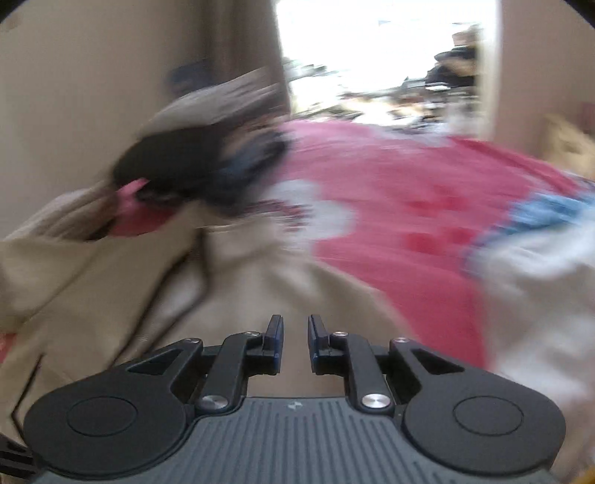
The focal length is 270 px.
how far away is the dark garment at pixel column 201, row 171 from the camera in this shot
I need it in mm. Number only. 348
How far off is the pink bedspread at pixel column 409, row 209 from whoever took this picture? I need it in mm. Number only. 382
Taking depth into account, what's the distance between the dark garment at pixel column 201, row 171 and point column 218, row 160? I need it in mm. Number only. 28
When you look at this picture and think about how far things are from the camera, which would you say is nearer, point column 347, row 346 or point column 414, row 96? point column 347, row 346
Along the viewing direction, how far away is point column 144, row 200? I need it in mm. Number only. 441
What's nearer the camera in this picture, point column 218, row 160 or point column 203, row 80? point column 218, row 160
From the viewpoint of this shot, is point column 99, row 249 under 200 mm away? No
